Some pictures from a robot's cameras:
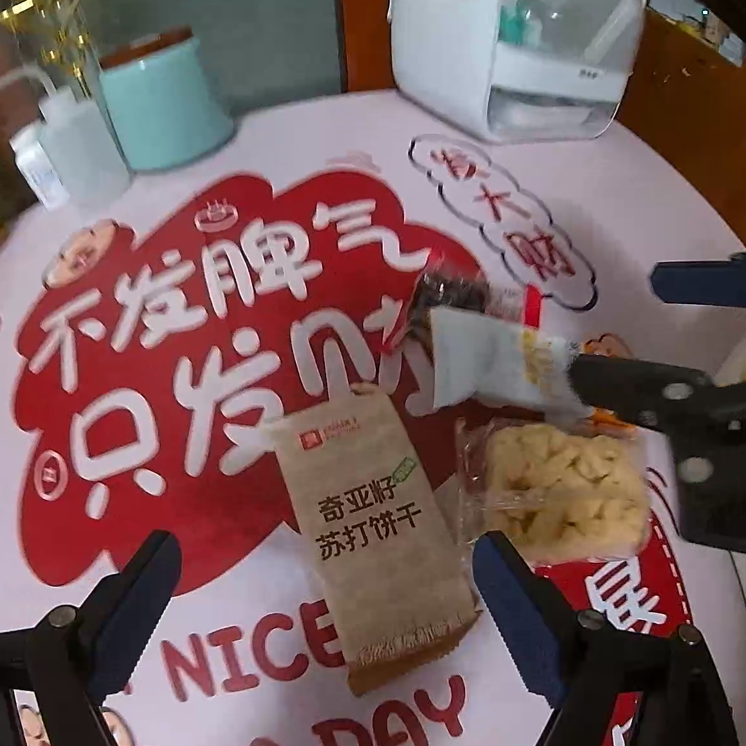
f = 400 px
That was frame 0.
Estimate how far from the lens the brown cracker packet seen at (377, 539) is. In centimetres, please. 15 centimetres
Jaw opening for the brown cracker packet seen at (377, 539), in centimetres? 6 centimetres
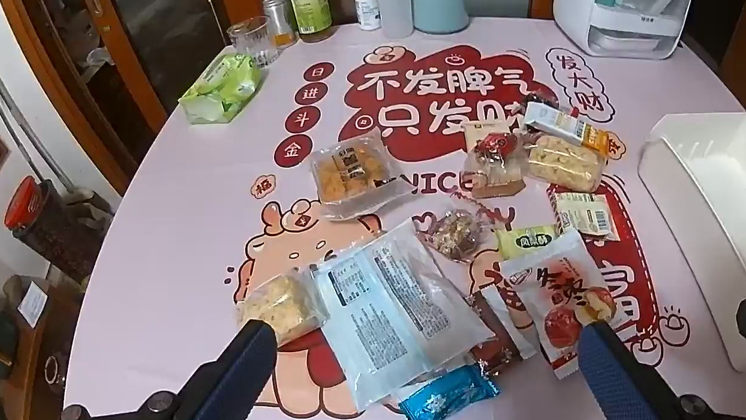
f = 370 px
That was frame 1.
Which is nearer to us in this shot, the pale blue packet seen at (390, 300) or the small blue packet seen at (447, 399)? the small blue packet
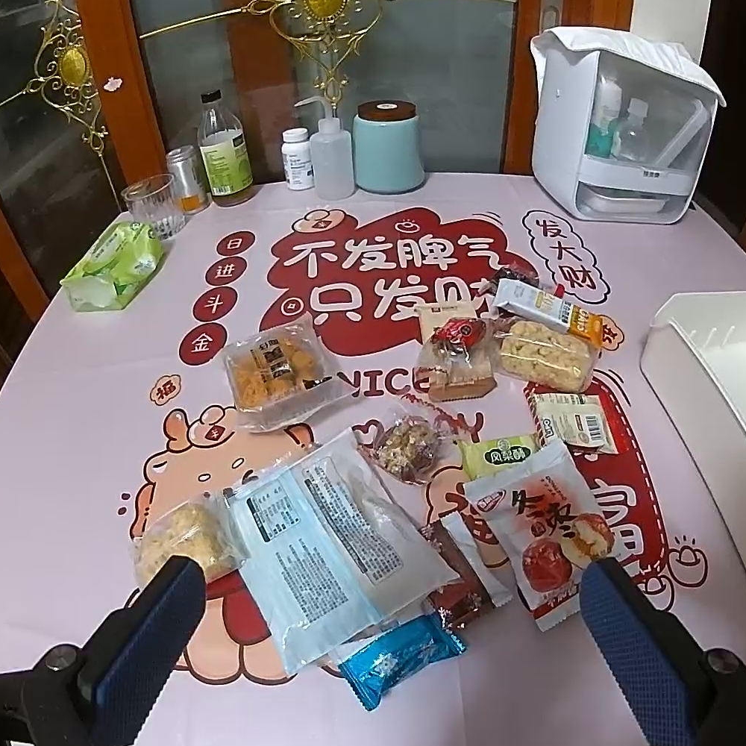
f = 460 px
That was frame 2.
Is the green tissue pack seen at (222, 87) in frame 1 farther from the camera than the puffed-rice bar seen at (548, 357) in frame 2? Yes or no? yes
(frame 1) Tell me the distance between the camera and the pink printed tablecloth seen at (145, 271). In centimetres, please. 37 centimetres
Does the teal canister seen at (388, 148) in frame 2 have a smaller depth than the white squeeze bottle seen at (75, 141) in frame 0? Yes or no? no
